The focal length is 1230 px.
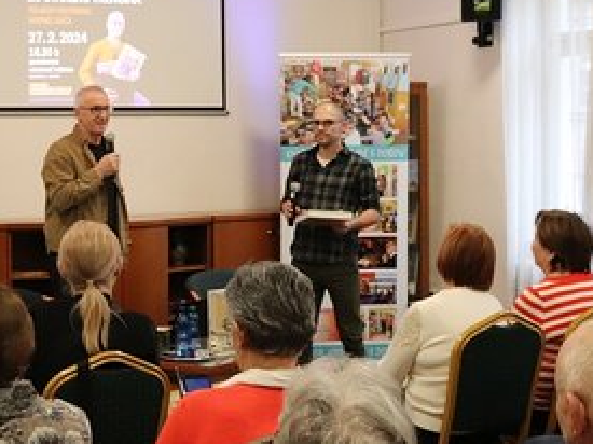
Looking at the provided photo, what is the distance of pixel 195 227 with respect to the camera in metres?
8.54

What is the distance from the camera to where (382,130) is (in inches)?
338

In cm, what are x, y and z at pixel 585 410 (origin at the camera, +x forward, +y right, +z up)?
(217, 49, -32)

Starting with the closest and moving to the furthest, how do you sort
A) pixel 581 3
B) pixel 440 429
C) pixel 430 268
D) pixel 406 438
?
pixel 406 438, pixel 440 429, pixel 581 3, pixel 430 268

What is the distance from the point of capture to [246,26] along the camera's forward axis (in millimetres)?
9026

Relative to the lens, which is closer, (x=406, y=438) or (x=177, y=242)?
(x=406, y=438)

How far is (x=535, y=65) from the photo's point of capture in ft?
26.4

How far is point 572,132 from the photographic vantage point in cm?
790

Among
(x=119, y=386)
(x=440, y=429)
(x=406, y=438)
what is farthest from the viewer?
(x=440, y=429)

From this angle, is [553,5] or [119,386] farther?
[553,5]

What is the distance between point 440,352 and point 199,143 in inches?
190

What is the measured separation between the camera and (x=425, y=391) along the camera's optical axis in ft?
14.2

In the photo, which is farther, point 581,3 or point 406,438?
point 581,3

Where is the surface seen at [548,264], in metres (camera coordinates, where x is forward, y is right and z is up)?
(4.58, 0.91, -0.15)

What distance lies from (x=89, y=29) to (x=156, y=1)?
1.79 feet

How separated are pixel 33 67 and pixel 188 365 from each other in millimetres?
4027

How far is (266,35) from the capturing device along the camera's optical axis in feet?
30.0

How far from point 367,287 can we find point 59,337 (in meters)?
4.96

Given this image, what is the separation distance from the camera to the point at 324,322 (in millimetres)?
8092

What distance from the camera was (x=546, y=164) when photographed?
317 inches

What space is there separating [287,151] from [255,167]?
2.18ft

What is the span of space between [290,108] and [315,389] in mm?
6779

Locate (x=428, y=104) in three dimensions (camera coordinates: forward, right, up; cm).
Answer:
(905, 95, 86)
